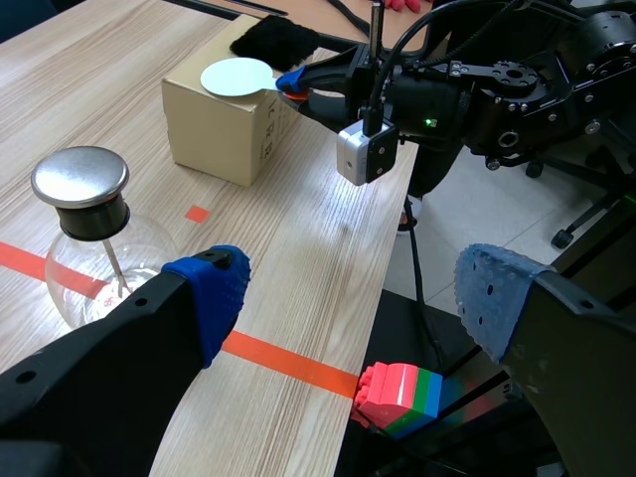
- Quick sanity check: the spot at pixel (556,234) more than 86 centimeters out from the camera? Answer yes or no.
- yes
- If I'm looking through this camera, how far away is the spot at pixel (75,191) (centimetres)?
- 21 centimeters
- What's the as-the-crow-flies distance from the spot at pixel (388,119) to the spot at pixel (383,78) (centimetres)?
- 6 centimeters
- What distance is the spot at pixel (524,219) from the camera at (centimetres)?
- 157 centimeters
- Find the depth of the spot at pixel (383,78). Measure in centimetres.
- 26 centimeters
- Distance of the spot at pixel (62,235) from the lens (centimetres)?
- 25 centimeters
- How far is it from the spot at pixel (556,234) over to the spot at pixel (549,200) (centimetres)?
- 23 centimeters
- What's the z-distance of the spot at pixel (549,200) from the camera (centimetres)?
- 167 centimeters
